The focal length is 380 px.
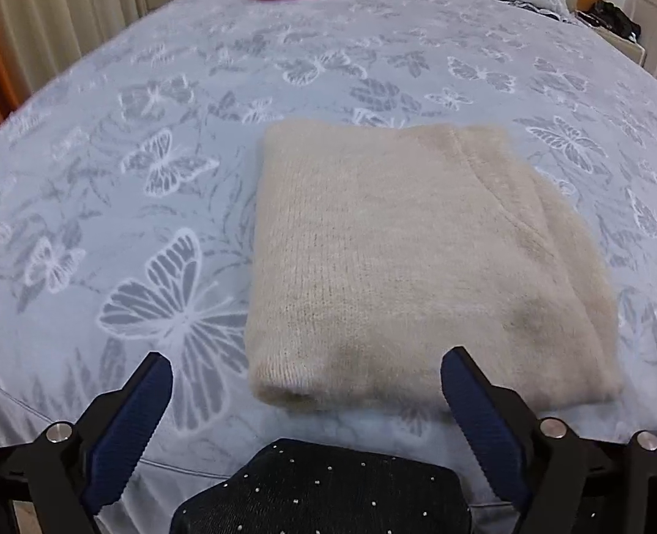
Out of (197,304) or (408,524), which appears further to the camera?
(197,304)

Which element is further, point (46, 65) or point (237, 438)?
point (46, 65)

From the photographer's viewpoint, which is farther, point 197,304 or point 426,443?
point 197,304

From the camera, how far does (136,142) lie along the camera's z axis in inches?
15.59

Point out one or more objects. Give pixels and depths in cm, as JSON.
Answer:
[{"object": "bed", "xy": [367, 59], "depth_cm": 56.3}]

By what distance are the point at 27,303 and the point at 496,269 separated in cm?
37.0

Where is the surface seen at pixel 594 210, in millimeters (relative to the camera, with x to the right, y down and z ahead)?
(307, -60, 351)

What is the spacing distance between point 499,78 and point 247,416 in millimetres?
646

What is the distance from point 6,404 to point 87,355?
0.089 metres

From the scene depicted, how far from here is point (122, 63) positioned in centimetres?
57.7

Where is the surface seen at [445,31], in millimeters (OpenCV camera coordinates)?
(281, -537, 718)

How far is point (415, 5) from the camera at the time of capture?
0.886 meters

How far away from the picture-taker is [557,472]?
5.7 centimetres

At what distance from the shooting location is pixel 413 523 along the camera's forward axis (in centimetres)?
13.7

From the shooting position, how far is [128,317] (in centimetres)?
25.6

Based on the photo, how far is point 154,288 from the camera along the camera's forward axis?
273 millimetres

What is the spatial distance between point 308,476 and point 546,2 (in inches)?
69.28

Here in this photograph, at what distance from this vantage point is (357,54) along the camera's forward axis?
1.896 feet
